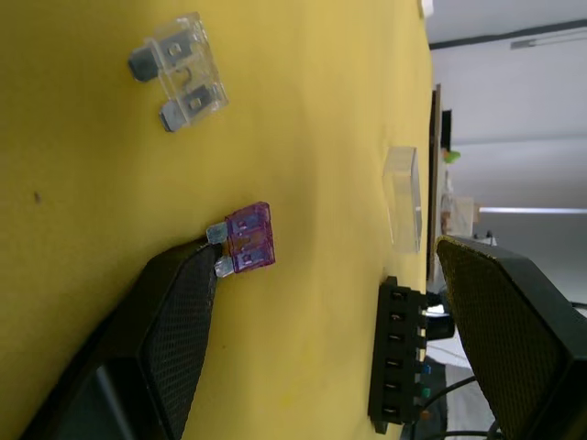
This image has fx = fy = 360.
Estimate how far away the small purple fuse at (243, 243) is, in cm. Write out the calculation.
True span ≈ 1.5 cm
Endpoints: (235, 211), (250, 269)
Span in pixels = √((250 - 235)² + (269 - 211)²) = 60 px
Depth = focal length · true span / span in pixels = 360 · 1.5 / 60 = 9.0 cm
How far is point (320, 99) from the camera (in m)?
0.149
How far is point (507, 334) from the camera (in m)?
0.067
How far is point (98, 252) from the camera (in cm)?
6.1
